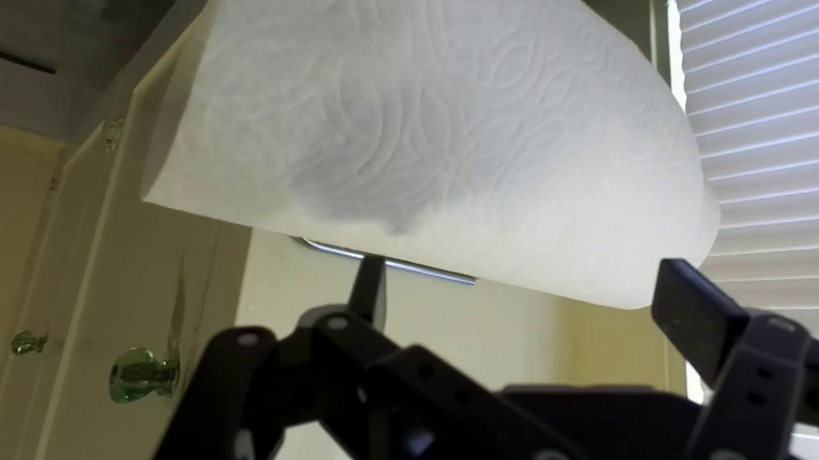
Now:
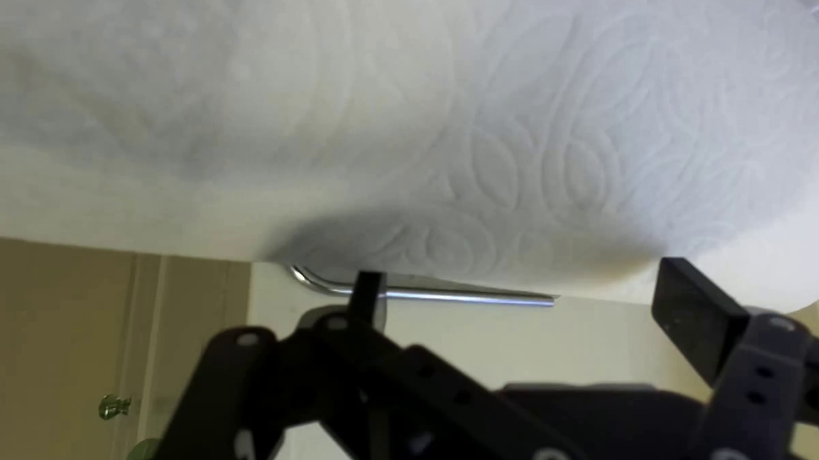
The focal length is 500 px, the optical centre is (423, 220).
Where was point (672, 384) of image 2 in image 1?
[552, 360]
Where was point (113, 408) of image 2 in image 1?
[27, 344]
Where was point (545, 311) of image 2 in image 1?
[468, 289]
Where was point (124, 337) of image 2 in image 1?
[25, 281]
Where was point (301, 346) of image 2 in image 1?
on the gripper
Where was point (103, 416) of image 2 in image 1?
[16, 351]
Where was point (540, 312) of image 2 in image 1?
[464, 289]
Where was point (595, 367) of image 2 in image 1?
[498, 338]
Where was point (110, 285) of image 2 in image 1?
[16, 224]
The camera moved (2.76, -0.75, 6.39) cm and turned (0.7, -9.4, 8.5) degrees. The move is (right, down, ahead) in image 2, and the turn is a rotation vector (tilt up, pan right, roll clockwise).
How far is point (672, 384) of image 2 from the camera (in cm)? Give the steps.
Match in image 1: (552, 360)
Lens distortion: small
Without the rotation = (552, 360) rotated by (-0.7, 9.4, -8.5) degrees = (666, 347)
Parallax in y = 347 - 384 = -37 px
Pixels from centre = 347 - 220 = 127 px
Depth = (focal length * move down - pixels from centre * move ahead) / parallax = (500 * (-0.75) - 127 * 6.39) / (-37) = (-375 - 811.53) / (-37) = -1186.53 / (-37) = 32.1 cm
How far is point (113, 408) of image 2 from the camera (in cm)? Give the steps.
Match in image 1: (27, 344)
Lens distortion: small
Without the rotation = (27, 344) rotated by (-0.7, 9.4, -8.5) degrees = (165, 384)
Parallax in x = 165 - 113 = 52 px
Pixels from centre = 165 - 423 = -258 px
Depth = (focal length * move right - pixels from centre * move ahead) / parallax = (500 * 2.76 - (-258) * 6.39) / 52 = (1380 - (-1648.62)) / 52 = 3028.62 / 52 = 58.2 cm
